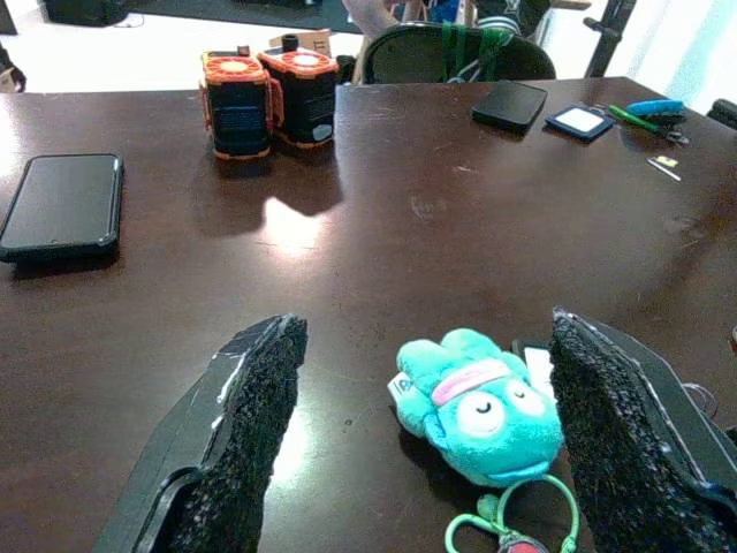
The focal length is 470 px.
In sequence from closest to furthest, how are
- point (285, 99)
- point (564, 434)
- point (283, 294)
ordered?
point (564, 434) → point (283, 294) → point (285, 99)

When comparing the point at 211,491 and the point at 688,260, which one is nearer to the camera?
the point at 211,491

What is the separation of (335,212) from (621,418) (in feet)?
1.214

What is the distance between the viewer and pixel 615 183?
1.747 ft

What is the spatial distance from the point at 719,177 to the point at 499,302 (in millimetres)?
406

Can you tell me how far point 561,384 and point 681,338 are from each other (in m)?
0.302

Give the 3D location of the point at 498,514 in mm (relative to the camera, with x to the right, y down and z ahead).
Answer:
(57, 118, 223)

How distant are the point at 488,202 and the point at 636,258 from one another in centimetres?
14.3

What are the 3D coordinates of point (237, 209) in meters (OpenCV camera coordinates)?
(-0.125, -0.053, 0.417)

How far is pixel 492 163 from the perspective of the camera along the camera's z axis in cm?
54.5

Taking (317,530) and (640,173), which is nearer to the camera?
(317,530)

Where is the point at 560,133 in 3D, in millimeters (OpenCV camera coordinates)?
(245, -183, 634)

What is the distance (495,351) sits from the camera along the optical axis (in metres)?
0.274

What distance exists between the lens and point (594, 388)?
88 millimetres

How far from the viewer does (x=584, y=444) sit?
0.090m

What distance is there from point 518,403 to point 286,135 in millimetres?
394

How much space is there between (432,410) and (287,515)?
87 millimetres

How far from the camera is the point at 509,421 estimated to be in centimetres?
22.5

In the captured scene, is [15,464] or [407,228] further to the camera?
[407,228]

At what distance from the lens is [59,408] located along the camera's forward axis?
0.252m

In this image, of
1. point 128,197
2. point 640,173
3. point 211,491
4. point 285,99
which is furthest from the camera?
point 640,173

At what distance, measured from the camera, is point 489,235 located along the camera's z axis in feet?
1.398

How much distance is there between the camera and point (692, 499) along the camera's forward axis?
64 millimetres
